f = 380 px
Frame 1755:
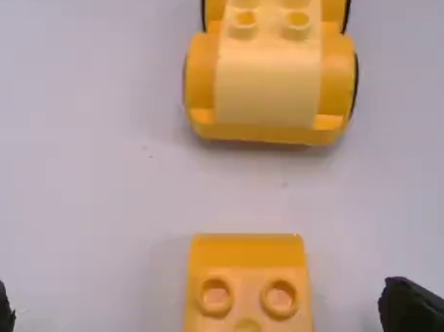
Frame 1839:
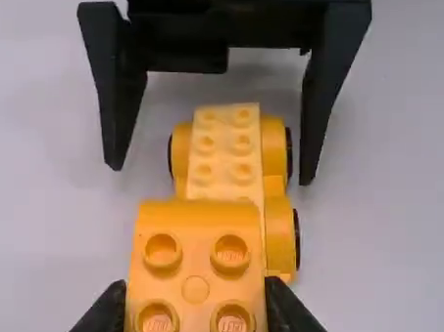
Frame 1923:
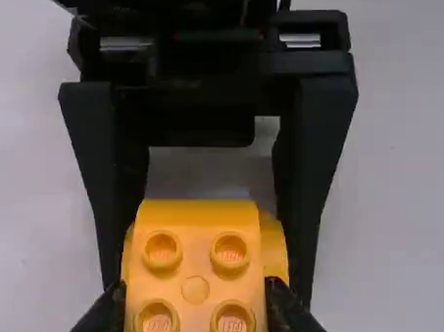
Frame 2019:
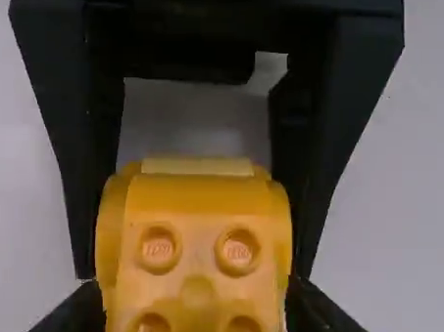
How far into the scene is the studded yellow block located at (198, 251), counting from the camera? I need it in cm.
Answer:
8.5
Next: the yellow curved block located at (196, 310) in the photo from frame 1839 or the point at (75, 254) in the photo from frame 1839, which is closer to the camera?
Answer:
yellow curved block located at (196, 310) in the photo from frame 1839
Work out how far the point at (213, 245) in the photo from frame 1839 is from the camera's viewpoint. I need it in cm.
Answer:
9.1
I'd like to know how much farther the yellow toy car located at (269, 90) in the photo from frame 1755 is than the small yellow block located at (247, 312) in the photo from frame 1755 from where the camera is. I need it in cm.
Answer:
2.6
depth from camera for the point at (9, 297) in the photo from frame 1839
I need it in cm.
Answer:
17.8
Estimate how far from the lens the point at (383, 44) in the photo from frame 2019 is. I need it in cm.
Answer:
9.8
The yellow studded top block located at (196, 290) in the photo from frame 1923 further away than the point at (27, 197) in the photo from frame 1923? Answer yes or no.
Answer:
No.
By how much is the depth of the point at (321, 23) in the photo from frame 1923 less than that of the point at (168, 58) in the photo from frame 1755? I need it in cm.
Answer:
4.3
